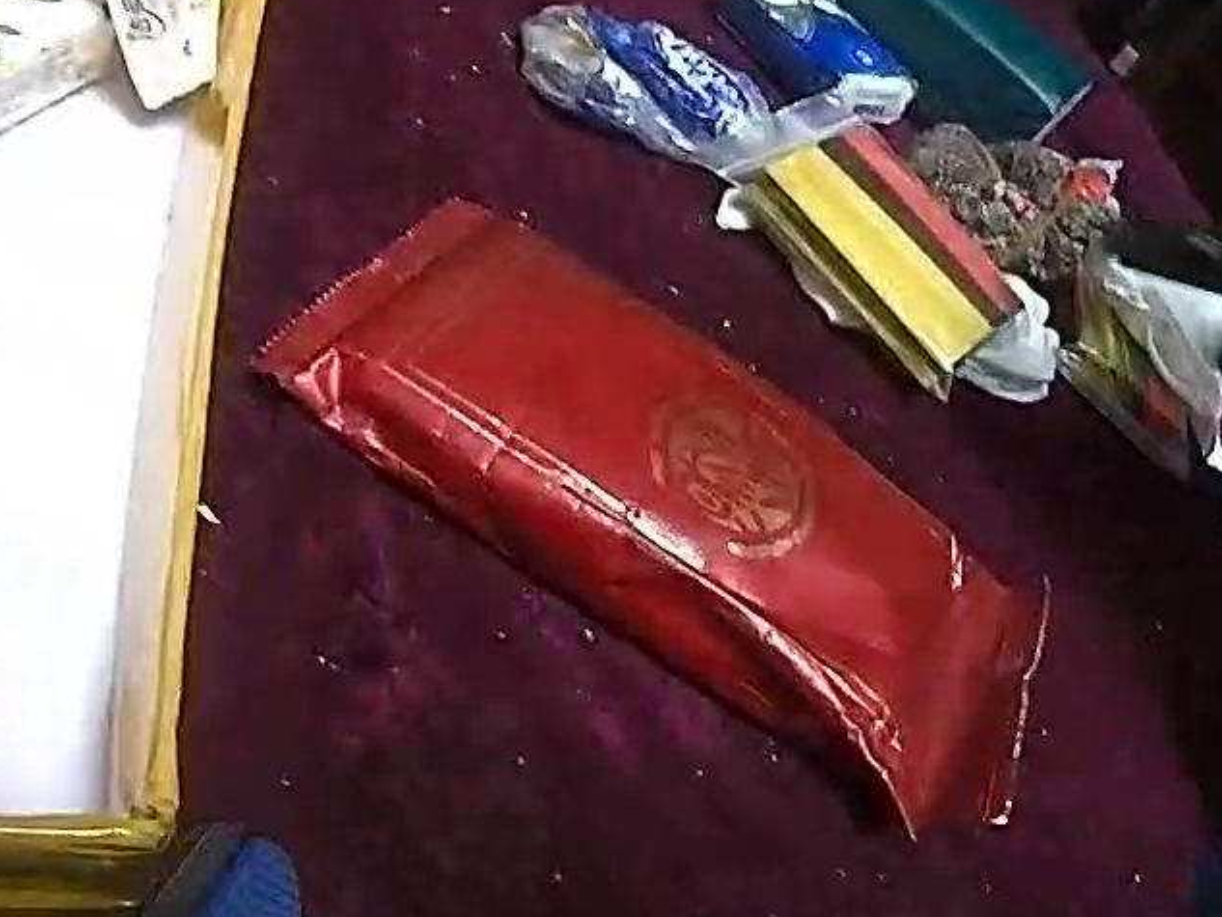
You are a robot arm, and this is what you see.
What's the span of the long red packet at (657, 504) along its longest direction (inches)?
=> approx. 6.6 inches
So how far is the teal box at (919, 22) from the gold-rimmed tray at (192, 251) (inches)?
=> approx. 14.4 inches
Is the gold-rimmed tray at (192, 251) or the teal box at (919, 22) the nearer one?
=> the gold-rimmed tray
